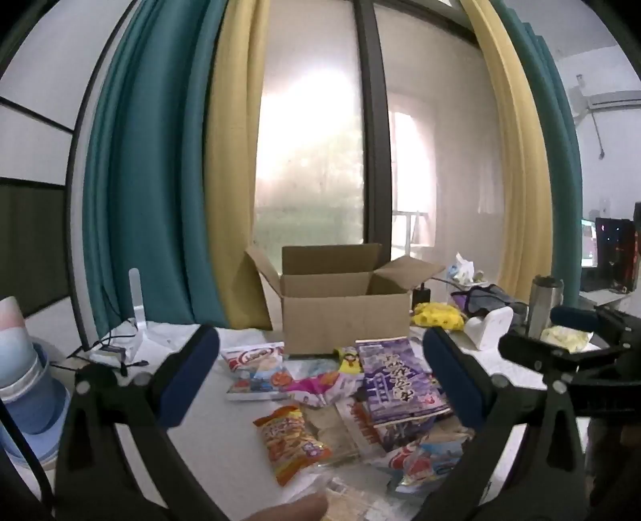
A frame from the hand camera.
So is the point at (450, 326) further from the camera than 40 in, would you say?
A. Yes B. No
B

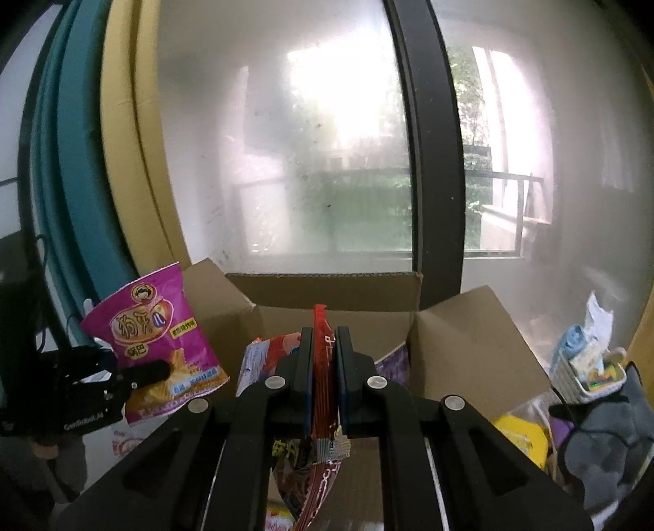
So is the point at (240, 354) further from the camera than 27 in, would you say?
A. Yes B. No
B

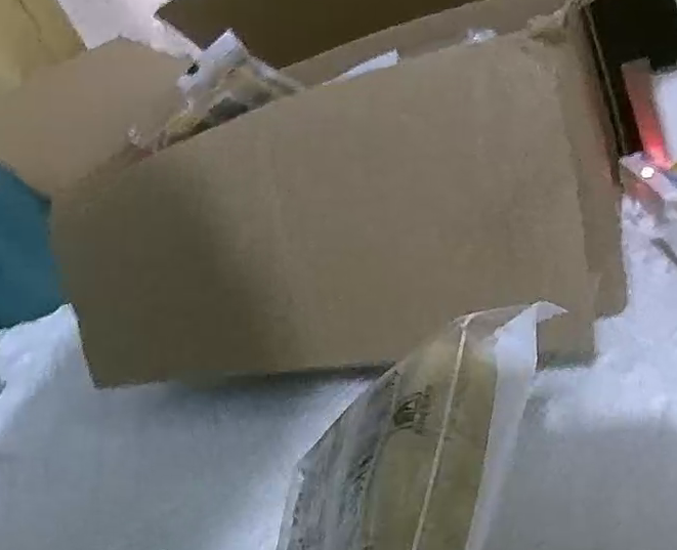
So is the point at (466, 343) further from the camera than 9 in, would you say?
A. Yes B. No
B

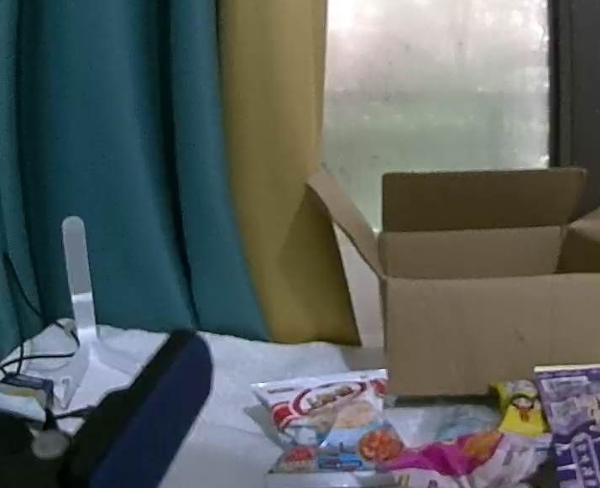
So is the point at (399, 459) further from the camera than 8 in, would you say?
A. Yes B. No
A

